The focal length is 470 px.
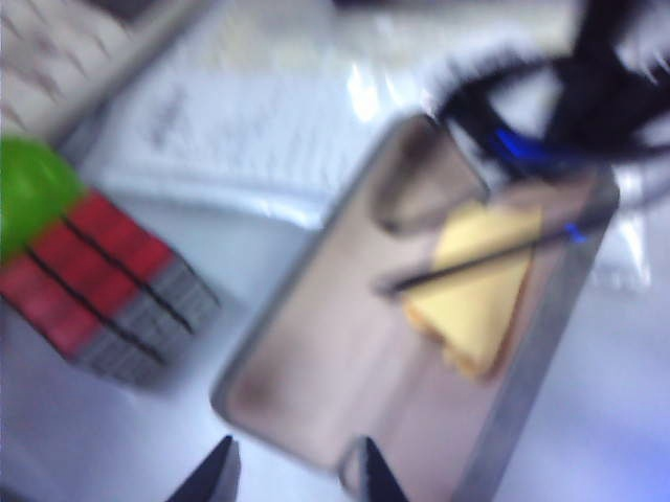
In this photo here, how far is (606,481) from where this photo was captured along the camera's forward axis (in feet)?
0.637

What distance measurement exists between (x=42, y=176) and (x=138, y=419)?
0.397 feet

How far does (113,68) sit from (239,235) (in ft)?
0.454

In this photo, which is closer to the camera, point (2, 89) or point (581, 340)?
point (581, 340)

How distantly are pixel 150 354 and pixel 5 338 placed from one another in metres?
0.091

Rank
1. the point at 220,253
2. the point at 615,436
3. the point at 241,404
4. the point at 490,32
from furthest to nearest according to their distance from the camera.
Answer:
the point at 490,32
the point at 220,253
the point at 615,436
the point at 241,404

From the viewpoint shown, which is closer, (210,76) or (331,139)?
(331,139)

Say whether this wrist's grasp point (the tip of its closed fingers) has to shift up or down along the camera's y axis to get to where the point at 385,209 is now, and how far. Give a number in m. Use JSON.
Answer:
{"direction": "up", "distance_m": 0.056}

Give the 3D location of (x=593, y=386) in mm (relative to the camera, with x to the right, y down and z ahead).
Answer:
(110, 59, 211)

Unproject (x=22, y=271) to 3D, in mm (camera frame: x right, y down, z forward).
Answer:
(-133, 8, 198)

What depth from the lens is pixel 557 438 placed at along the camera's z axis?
0.668 feet

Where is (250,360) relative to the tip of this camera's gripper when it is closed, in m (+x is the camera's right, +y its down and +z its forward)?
(-0.023, -0.001, 0.068)

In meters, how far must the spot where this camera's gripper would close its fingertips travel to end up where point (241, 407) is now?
0.075

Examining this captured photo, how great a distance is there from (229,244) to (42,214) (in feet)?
0.285

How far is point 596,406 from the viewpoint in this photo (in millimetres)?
208

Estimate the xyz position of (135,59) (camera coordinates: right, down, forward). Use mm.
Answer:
(-133, -124, 306)

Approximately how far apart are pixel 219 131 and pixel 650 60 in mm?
268

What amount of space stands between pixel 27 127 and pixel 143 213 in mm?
80

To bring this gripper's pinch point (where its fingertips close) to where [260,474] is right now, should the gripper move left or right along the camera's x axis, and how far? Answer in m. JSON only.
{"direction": "left", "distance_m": 0.027}

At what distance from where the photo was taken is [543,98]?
0.271 m

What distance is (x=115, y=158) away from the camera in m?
0.287

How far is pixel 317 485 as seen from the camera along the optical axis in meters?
0.203

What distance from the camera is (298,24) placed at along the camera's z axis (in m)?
0.319

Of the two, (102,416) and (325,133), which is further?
(325,133)

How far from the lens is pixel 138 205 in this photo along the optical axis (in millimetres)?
276

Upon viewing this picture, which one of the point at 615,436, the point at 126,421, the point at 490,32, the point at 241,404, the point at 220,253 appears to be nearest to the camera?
the point at 241,404

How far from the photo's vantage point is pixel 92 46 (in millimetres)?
289
